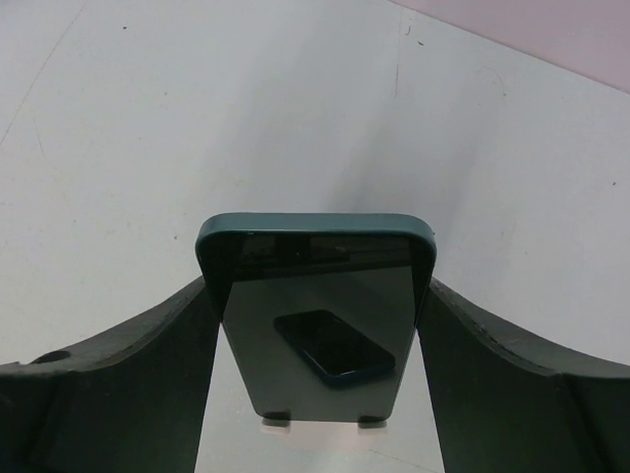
[request] Tell me which of the spot at pixel (564, 316) and the spot at pixel (444, 293) is more distant from the lens.
[reply] the spot at pixel (564, 316)
[request] Tell me which of the spot at pixel (96, 293) and the spot at pixel (515, 412) is more distant from the lens.
[reply] the spot at pixel (96, 293)
[request] Give the depth of the spot at pixel (123, 302) relative to the camera. Use centimetres.
[reply] 28.1 centimetres
[request] From this vantage point, how far off is the spot at pixel (608, 204)? Use centimetres.
[reply] 27.7 centimetres
[request] Give me the depth of the spot at pixel (145, 93). Use centimetres.
[reply] 30.6 centimetres
[request] Estimate, in the real 3D scene, the distance from the spot at pixel (564, 316) to the spot at pixel (515, 412). Use centimetres.
[reply] 23.7 centimetres
